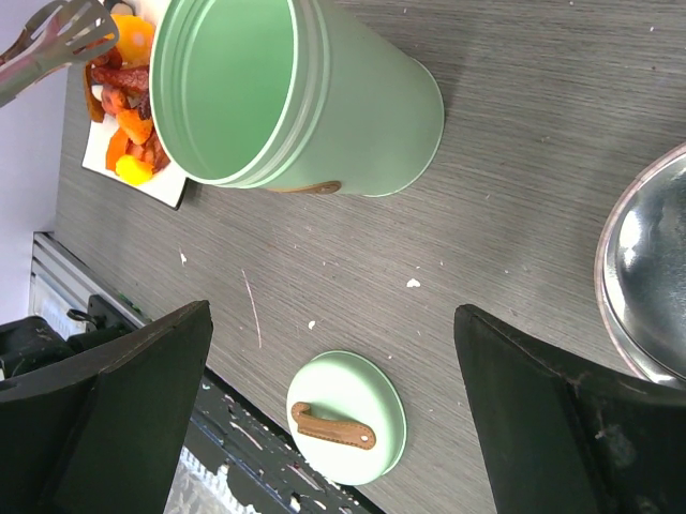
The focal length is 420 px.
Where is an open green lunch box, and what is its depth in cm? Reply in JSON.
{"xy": [364, 119], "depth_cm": 20.8}
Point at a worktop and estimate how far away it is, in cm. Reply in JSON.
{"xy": [536, 214], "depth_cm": 26.2}
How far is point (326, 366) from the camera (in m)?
0.341
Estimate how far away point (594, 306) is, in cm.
24.8
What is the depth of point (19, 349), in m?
0.427
